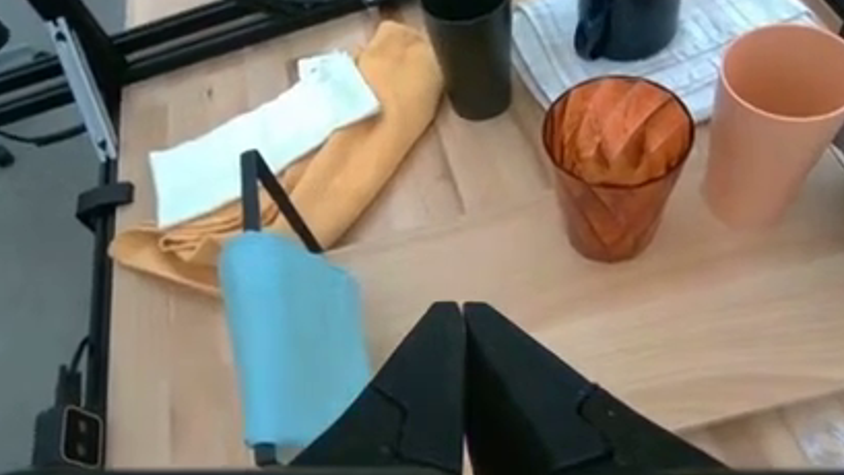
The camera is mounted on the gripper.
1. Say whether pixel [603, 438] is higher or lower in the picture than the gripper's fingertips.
Lower.
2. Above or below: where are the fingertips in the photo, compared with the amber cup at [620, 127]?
Below.
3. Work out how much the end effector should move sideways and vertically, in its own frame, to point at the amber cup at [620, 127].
134 mm right, 48 mm down.
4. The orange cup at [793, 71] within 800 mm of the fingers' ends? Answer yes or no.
Yes.
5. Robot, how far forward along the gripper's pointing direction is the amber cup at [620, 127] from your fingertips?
Around 347 mm.
